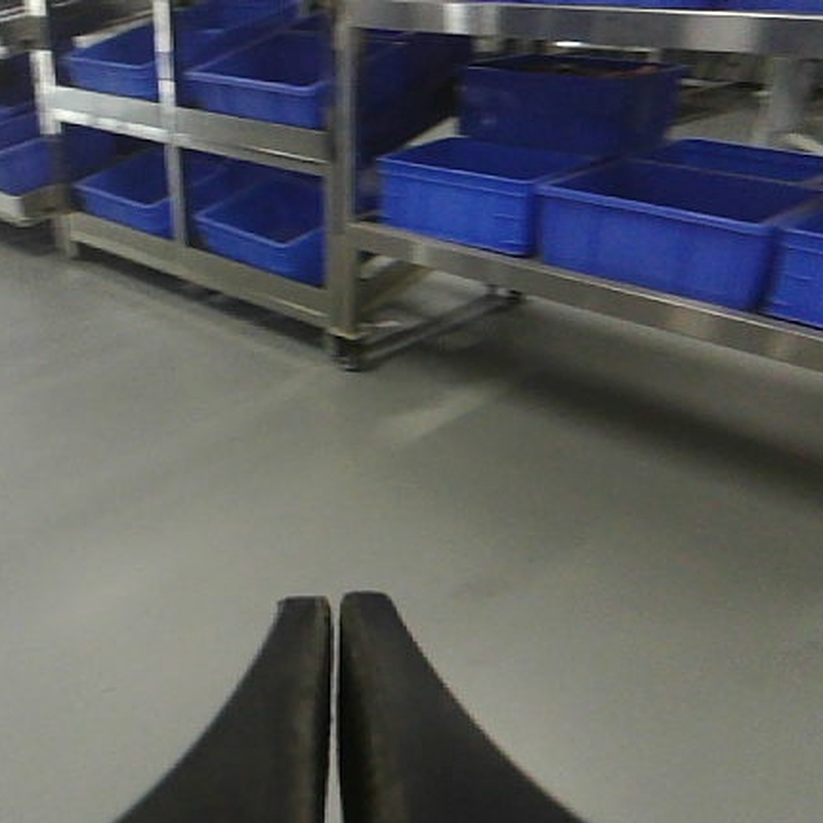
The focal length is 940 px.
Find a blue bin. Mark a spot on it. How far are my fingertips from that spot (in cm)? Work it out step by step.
Where the fingertips would meet: pixel (331, 663), depth ~ 12.0 cm
Blue bin: pixel (680, 230), depth ~ 179.1 cm
Forward = object depth - fingertip depth = 179.1 - 12.0 = 167.1 cm
Right of the fingertips ~ 65.7 cm
Down from the fingertips ~ -40.2 cm
Straight-line distance = sqrt(forward**2 + right**2 + down**2) = sqrt(167.1**2 + 65.7**2 + (-40.2)**2) = 184.0 cm
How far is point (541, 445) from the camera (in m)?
1.778
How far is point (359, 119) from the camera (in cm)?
225.5
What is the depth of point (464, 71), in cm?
244.4
